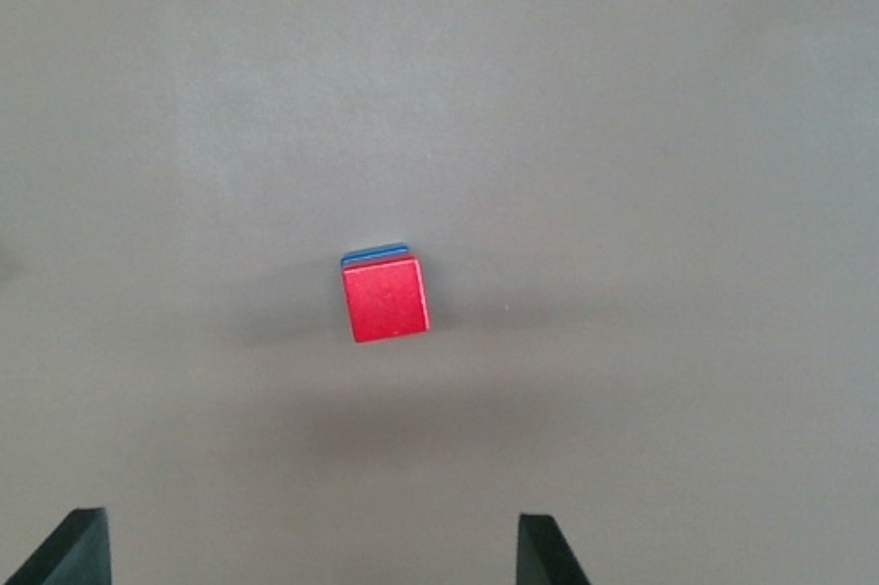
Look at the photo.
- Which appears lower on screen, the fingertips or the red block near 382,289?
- the fingertips
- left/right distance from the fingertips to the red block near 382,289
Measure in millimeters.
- 25 millimeters to the right
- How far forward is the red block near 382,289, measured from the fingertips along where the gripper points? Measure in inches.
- 11.4 inches
